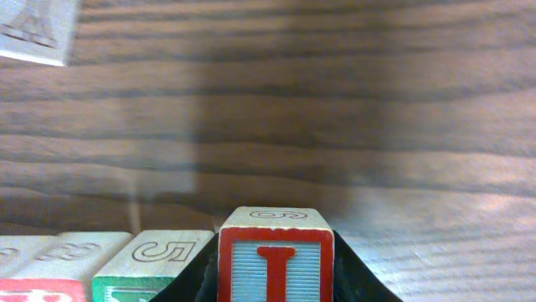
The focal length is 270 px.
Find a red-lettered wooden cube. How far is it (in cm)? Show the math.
Pixel: (276, 250)
Opposite edges: (219, 254), (333, 254)
Apparent size = 333 − 219 = 114 px
Physical size ≈ 3.0 cm
Distance = focal length × physical size ÷ apparent size = 270 × 3.0 ÷ 114 = 7.1 cm
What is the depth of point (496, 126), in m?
0.098
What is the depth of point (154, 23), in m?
0.095
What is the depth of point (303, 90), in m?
0.097
